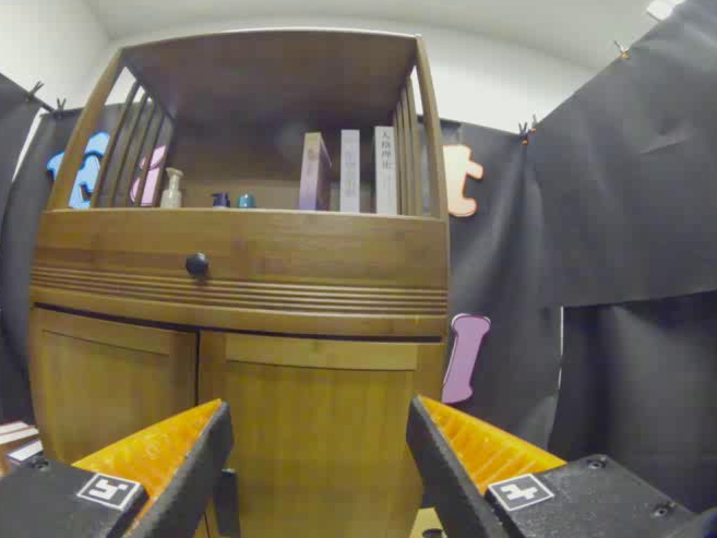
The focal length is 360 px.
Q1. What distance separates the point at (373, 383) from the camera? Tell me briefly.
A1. I'd estimate 0.36m.

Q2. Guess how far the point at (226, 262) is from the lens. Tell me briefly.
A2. Around 0.36m.

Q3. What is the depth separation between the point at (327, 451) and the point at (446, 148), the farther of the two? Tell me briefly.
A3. Roughly 0.78m farther from the camera.

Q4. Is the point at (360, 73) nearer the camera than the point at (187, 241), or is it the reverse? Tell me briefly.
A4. The closer one is the point at (187, 241).

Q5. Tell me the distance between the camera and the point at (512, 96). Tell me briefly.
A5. Roughly 1.60m.

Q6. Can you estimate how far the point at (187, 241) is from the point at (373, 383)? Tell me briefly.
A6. The distance is about 0.27m.

